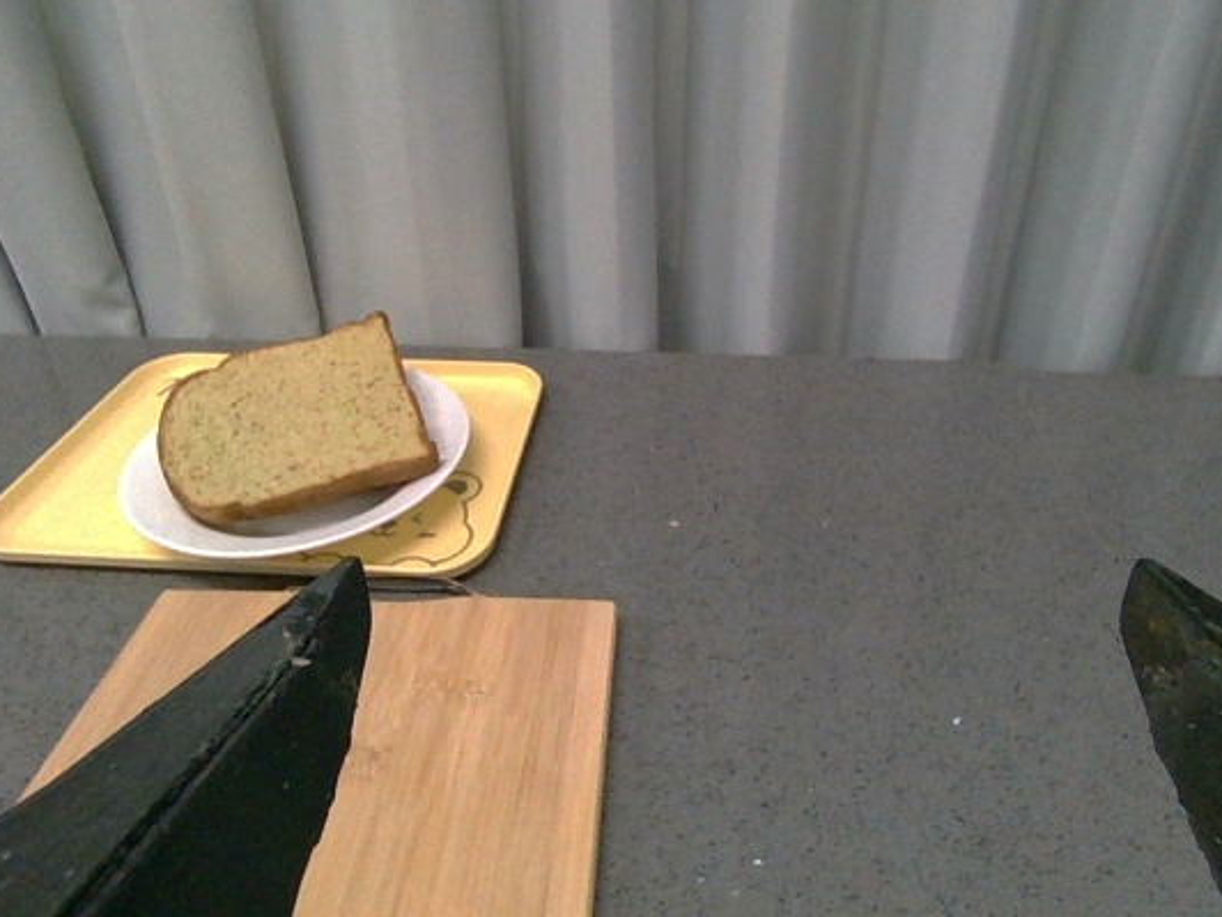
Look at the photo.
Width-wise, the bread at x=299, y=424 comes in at 14.3 cm.
